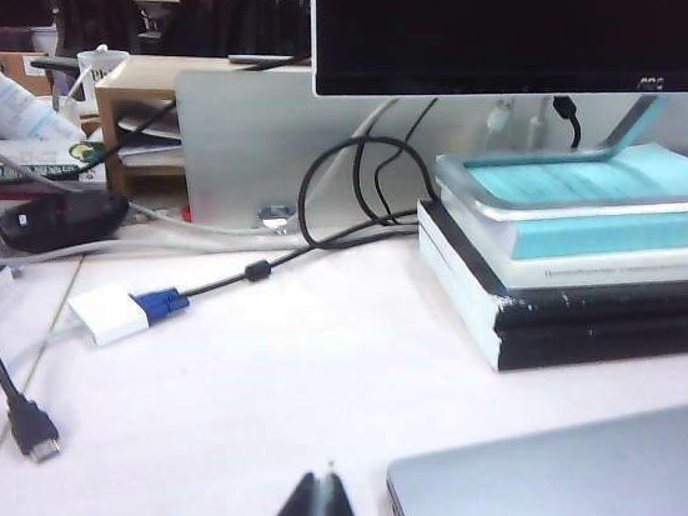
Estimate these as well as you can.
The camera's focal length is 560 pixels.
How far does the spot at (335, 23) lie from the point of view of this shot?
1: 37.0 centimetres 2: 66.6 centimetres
1
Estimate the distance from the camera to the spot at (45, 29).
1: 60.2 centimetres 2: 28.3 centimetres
1
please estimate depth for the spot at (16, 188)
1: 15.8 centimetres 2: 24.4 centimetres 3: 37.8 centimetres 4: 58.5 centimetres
4
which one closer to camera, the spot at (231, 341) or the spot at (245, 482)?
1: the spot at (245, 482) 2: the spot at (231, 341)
1
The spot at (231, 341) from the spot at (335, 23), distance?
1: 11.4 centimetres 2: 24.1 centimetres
2
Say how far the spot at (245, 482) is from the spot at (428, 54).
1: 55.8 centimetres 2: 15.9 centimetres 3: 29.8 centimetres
3
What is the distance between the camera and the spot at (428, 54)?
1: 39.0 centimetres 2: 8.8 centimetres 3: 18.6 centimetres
1
